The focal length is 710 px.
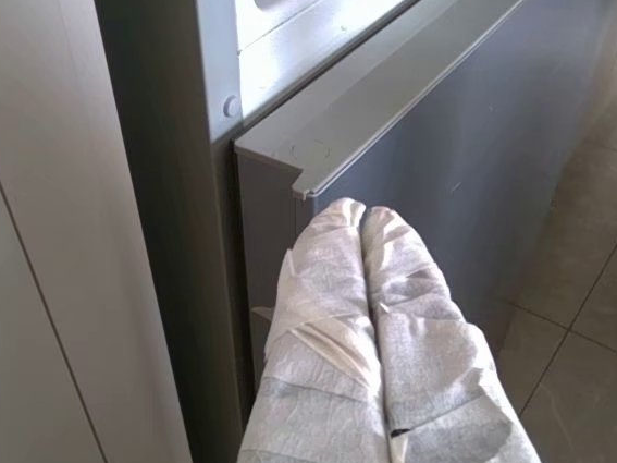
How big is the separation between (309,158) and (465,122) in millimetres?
185

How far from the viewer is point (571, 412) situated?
45.28 inches

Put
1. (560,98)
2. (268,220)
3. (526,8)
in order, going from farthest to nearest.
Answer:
(560,98) → (526,8) → (268,220)

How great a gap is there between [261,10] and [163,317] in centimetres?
19.3

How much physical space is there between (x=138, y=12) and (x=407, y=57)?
17.7cm

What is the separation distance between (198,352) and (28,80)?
0.227 meters

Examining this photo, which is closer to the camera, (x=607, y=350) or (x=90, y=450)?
(x=90, y=450)

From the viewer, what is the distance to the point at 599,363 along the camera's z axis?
4.007 feet

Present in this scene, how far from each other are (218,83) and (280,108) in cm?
5.0

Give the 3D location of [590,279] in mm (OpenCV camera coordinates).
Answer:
(536, 93, 1363)

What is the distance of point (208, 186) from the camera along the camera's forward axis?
1.187 feet

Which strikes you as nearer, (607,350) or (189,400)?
(189,400)

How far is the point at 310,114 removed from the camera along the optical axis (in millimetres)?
377

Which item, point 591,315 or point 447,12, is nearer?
point 447,12

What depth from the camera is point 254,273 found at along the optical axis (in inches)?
15.75

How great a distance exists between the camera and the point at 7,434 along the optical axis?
0.333 m

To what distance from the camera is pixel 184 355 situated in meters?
0.455

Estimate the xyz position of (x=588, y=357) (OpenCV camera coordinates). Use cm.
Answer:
(48.3, 22.0, 123.0)

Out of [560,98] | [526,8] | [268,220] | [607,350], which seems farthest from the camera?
[607,350]

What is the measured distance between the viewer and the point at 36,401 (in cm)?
34.2

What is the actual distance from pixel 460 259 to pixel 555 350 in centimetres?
68.1

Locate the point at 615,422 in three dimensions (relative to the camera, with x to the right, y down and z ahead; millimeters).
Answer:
(492, 307, 1134)

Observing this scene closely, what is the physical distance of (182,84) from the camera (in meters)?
0.330
